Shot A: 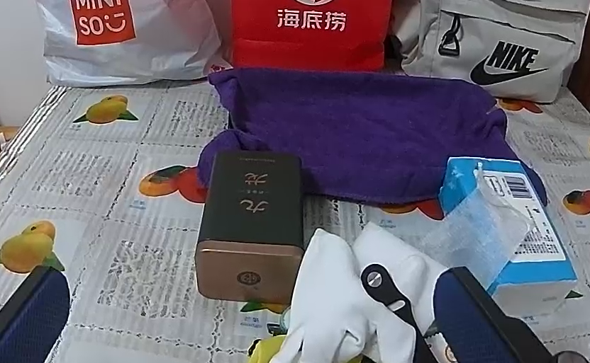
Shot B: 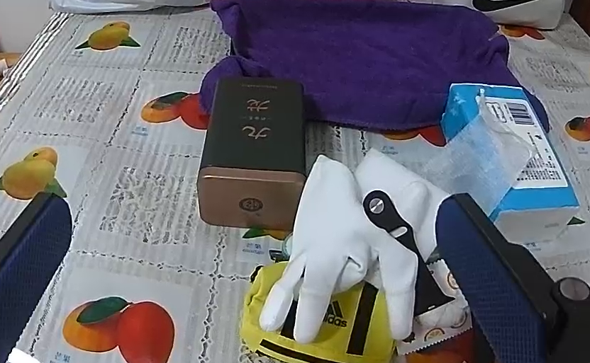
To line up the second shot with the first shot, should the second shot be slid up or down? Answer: down
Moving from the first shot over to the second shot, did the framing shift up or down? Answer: down
